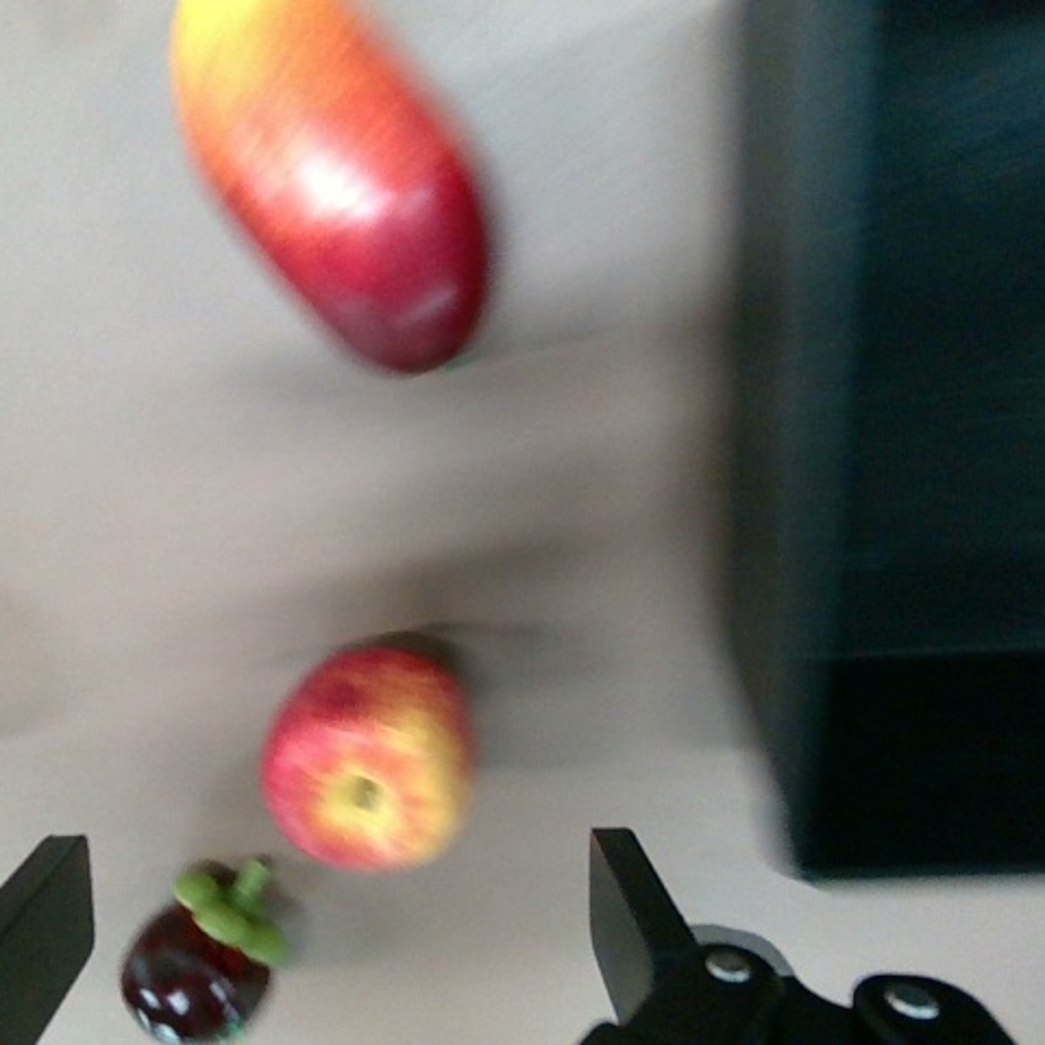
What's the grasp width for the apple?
around 7.1 cm
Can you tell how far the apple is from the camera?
around 26.7 cm
